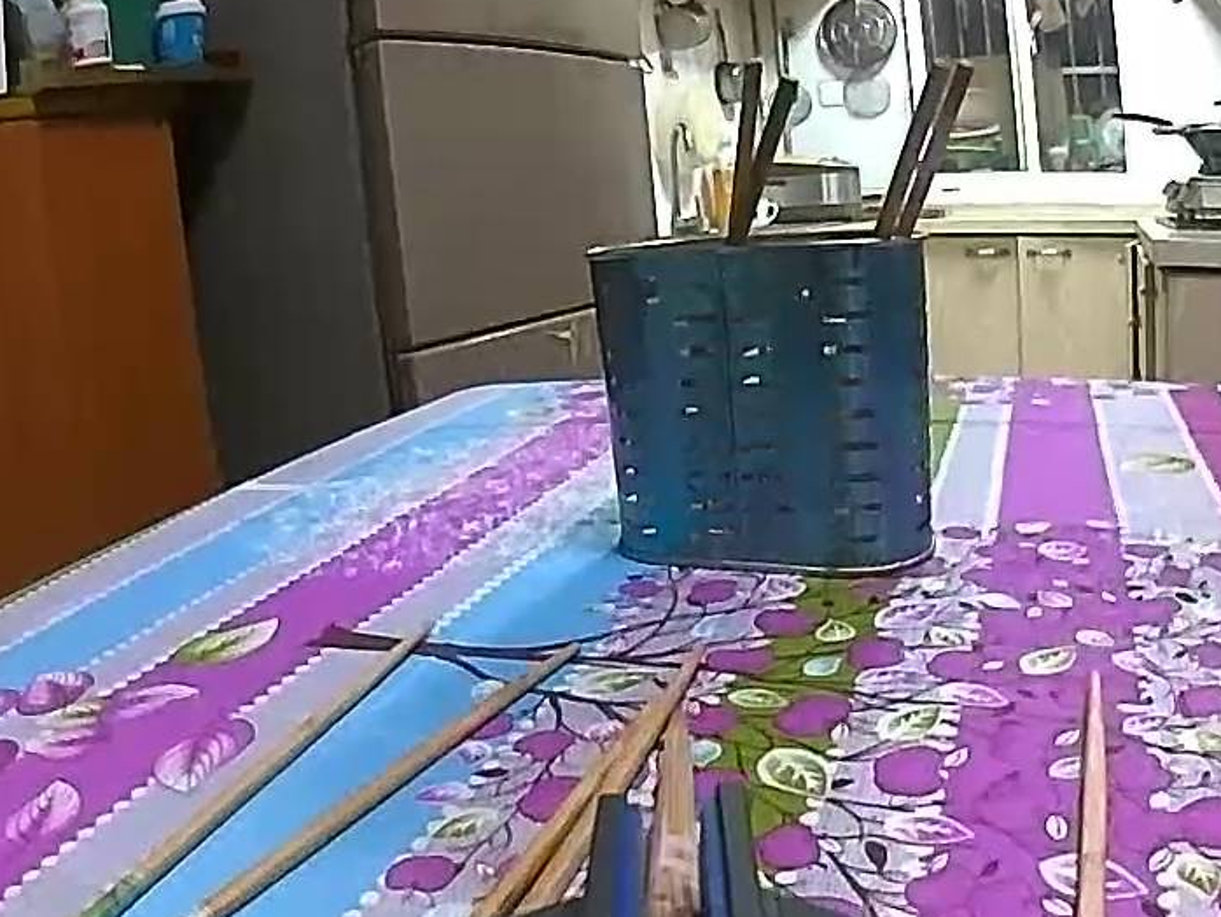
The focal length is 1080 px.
(1) Which is true of the metal utensil basket at (x=768, y=373) compared with the stick at (x=312, y=839): it is farther from the camera, or it is closer to the camera?
Solution: farther
(2) quick one: does the metal utensil basket at (x=768, y=373) move right or left to get to the stick at (x=312, y=839)?
Solution: left
(3) Is the metal utensil basket at (x=768, y=373) too wide for the jaws at an opening of 7.4 cm?
Solution: Yes
(4) Starting from the stick at (x=312, y=839), which way in the image do you go to reach the metal utensil basket at (x=768, y=373): up or down?
Solution: up
